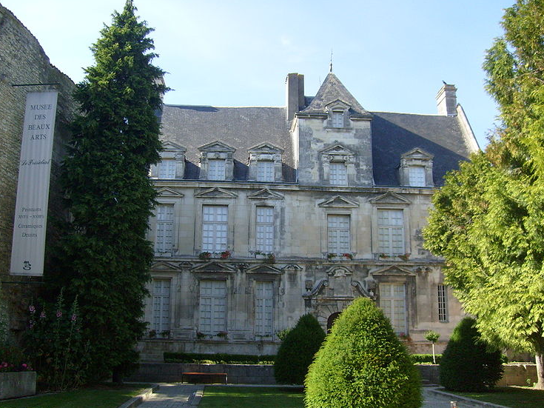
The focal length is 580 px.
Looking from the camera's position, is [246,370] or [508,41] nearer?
[508,41]

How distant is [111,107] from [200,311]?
32.2 feet

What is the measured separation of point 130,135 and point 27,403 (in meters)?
8.10

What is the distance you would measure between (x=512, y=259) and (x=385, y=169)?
12345 millimetres

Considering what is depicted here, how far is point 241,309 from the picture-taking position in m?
23.0

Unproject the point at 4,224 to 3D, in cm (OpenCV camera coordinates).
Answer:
(-665, 52, 1427)

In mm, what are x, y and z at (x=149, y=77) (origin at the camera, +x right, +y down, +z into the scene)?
(-3749, -3862, 17539)

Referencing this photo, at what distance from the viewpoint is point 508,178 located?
1320cm

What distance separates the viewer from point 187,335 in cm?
2280

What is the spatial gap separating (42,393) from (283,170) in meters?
14.2

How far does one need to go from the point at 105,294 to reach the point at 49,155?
3930 mm

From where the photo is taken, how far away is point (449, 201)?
20.1 meters

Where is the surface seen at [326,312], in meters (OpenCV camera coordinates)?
(2.15, 4.33, 23.05)

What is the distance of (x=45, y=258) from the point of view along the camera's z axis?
52.5 ft

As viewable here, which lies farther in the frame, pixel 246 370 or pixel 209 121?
pixel 209 121

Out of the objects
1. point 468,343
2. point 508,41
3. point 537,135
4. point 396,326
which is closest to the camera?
point 537,135

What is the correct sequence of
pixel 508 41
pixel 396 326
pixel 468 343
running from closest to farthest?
pixel 508 41 < pixel 468 343 < pixel 396 326

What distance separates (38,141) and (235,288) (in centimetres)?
1081

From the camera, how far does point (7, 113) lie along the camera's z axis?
48.0 ft

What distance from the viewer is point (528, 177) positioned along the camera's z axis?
1286 centimetres

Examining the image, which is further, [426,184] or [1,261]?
[426,184]

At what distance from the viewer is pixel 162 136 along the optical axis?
84.6 ft

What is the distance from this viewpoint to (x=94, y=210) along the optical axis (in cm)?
1587
